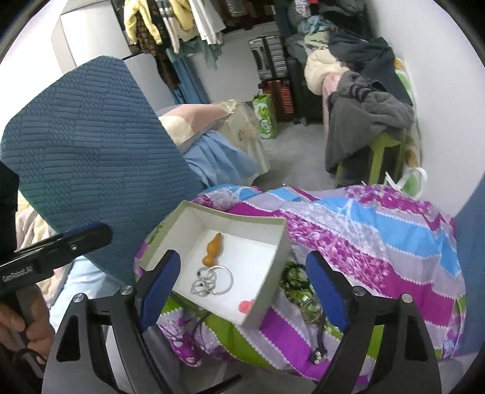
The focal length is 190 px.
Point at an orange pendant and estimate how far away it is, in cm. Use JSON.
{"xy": [214, 248], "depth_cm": 41.0}
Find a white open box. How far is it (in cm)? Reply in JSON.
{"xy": [281, 242], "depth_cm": 28.0}
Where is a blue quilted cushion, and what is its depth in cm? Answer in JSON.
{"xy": [91, 151], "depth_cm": 26.3}
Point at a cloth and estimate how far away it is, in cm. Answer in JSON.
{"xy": [378, 230], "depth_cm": 30.9}
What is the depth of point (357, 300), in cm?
6.3
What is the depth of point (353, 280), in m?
0.279
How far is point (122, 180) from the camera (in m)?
0.334
